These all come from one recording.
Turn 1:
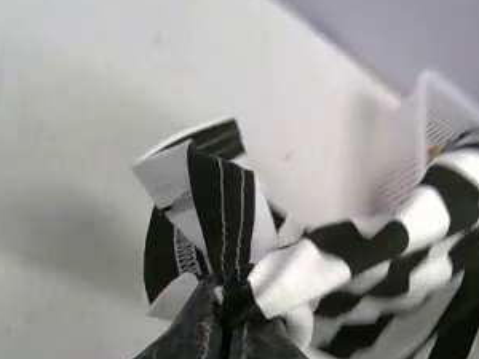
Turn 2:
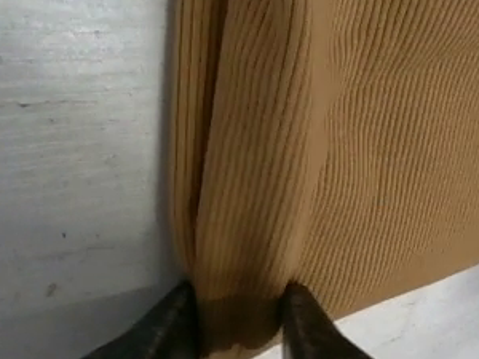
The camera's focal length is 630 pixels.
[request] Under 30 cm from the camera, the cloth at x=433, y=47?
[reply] yes
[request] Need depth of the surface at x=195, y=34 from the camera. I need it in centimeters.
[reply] The camera is separated from the surface at x=195, y=34 by 11.3 cm.
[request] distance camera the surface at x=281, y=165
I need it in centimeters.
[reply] Seen from the camera, the surface at x=281, y=165 lies at a depth of 12.2 cm.
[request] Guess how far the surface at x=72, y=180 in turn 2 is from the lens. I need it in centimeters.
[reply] The scene depth at the surface at x=72, y=180 in turn 2 is 11.6 cm.
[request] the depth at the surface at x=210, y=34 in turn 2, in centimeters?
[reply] The range from the camera to the surface at x=210, y=34 in turn 2 is 11.5 cm.
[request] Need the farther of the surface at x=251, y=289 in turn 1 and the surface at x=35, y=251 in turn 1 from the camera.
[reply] Of the surface at x=251, y=289 in turn 1 and the surface at x=35, y=251 in turn 1, the more remote from the camera is the surface at x=35, y=251 in turn 1.
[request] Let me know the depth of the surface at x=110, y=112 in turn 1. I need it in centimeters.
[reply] The image puts the surface at x=110, y=112 in turn 1 at a depth of 61.4 cm.
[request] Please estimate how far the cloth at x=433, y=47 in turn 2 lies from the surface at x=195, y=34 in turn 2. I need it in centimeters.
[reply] The estimated distance from the surface at x=195, y=34 in turn 2 to the cloth at x=433, y=47 in turn 2 is 5.8 cm.
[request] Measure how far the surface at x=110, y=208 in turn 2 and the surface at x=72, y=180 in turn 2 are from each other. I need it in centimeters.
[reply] The 3D distance between the surface at x=110, y=208 in turn 2 and the surface at x=72, y=180 in turn 2 comes to 1.1 cm.
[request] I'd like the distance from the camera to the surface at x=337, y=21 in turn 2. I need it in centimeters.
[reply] The distance from the camera to the surface at x=337, y=21 in turn 2 is 12.6 cm.
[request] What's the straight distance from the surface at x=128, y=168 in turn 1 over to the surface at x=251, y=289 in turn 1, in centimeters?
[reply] Going straight from the surface at x=128, y=168 in turn 1 to the surface at x=251, y=289 in turn 1 covers 48.7 cm.
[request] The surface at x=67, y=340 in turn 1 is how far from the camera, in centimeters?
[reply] Looking through the camera, the surface at x=67, y=340 in turn 1 is about 51.3 cm away.
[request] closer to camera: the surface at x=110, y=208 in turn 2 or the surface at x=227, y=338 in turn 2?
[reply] Between the surface at x=110, y=208 in turn 2 and the surface at x=227, y=338 in turn 2, the one closer to the camera is the surface at x=110, y=208 in turn 2.
